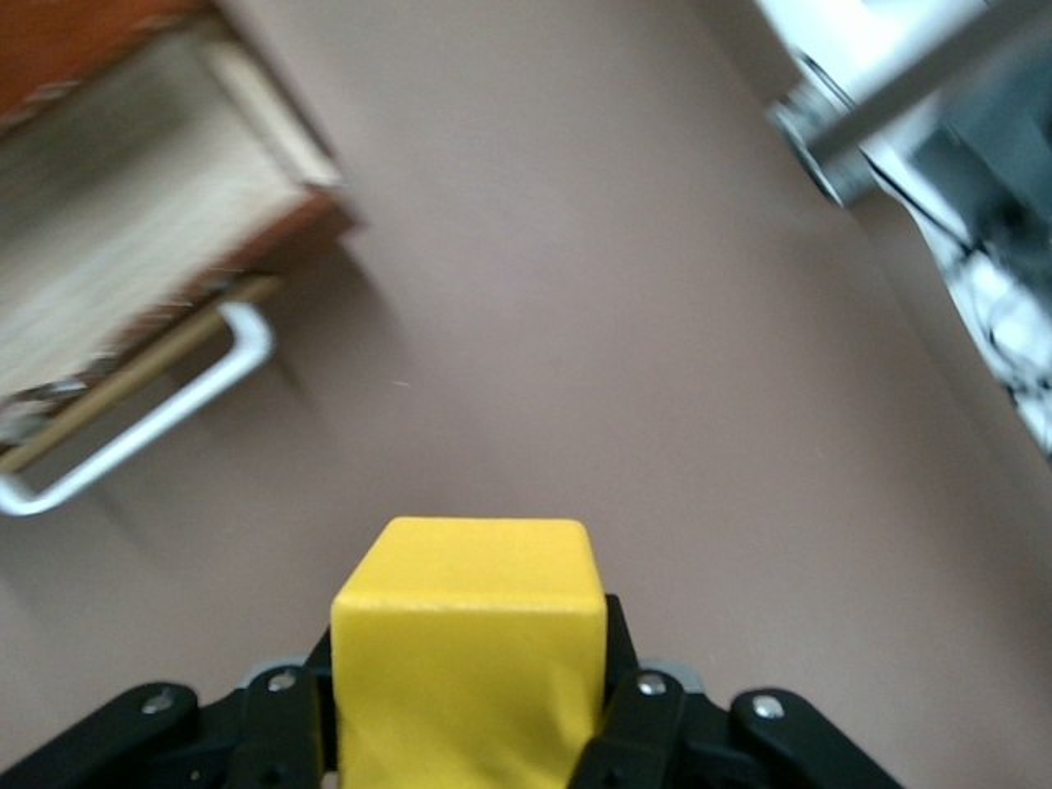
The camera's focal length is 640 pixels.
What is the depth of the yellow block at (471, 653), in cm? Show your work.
Physical size ≈ 4.9 cm
Edge pixels: (332, 653), (604, 653)
Size in pixels = 604 - 332 = 272 px
Depth = focal length × physical size / size in pixels = 640 × 4.9 / 272 = 11.5 cm
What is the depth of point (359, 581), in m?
0.121
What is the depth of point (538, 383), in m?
0.500
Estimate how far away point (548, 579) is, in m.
0.124
